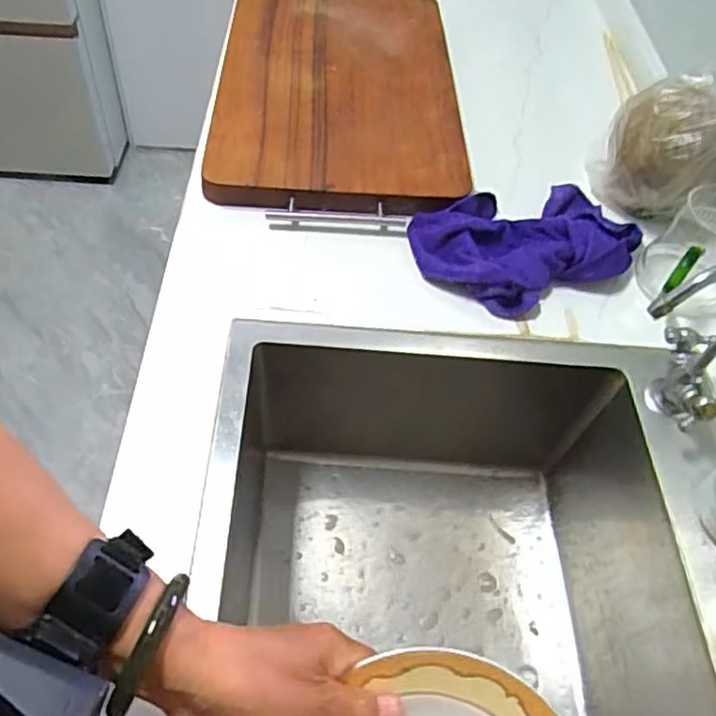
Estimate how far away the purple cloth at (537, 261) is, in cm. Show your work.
Edges: (446, 289), (634, 224)
Physical span ~ 20.5 cm
Apparent span = sqrt((634 - 446)**2 + (289 - 224)**2) = 199 px
Focal length ~ 660 px
Distance from the camera = focal length * physical span / apparent span = 660 * 20.5 / 199 = 68.0 cm
